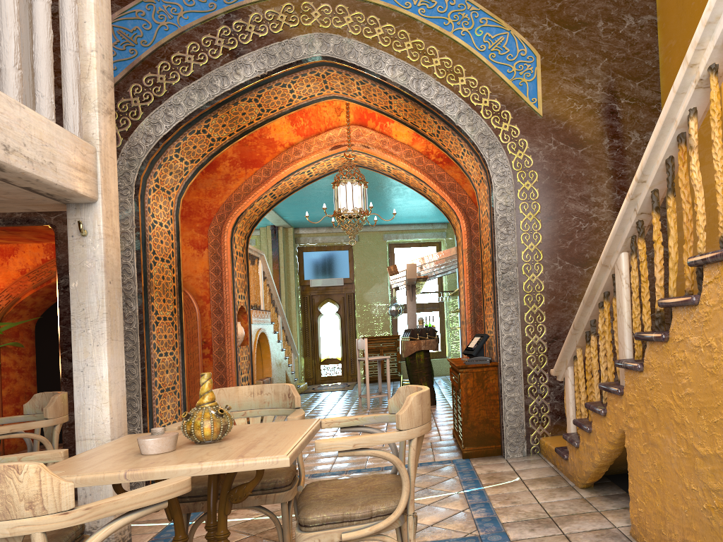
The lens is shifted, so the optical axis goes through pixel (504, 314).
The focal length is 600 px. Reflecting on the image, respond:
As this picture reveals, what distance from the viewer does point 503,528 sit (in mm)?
4353

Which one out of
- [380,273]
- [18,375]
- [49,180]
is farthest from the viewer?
[380,273]

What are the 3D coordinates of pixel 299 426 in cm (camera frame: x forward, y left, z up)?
(323, 110, -60)

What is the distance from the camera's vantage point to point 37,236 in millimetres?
6429

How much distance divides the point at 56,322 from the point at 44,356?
0.56m

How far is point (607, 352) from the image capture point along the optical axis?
14.9 feet

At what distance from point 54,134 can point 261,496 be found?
248cm

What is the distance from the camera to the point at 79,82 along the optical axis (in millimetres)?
3882

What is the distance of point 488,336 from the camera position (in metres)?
7.08

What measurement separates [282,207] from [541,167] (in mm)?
9109

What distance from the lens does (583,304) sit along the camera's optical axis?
4.79 m

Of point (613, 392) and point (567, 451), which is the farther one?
point (567, 451)

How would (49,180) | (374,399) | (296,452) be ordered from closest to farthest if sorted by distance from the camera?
(296,452)
(49,180)
(374,399)

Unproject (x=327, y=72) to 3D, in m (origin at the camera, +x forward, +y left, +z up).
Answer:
(6.67, 2.03, 2.68)

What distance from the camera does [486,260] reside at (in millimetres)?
7252

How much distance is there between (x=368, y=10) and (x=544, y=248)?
3.21 m

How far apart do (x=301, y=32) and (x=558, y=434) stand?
17.0 feet

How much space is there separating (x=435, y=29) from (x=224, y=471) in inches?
220

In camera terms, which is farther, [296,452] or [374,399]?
[374,399]

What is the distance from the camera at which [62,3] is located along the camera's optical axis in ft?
12.5

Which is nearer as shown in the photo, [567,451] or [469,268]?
[567,451]

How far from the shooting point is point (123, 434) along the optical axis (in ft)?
13.8

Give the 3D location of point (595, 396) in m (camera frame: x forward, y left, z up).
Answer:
(4.86, -0.73, -0.67)
